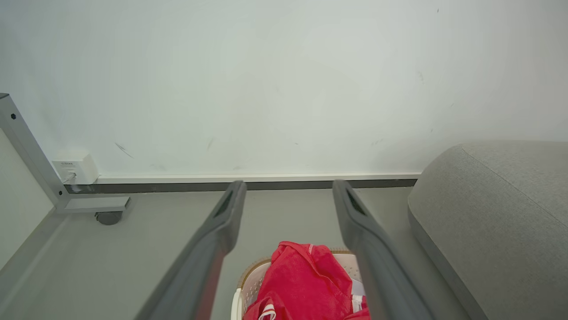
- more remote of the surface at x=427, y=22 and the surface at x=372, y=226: surface at x=427, y=22
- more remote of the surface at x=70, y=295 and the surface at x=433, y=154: surface at x=433, y=154
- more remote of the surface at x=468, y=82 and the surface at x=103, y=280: surface at x=468, y=82
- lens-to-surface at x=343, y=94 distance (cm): 65.4
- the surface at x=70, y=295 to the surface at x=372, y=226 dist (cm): 72.6
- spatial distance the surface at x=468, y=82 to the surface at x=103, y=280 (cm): 119.3
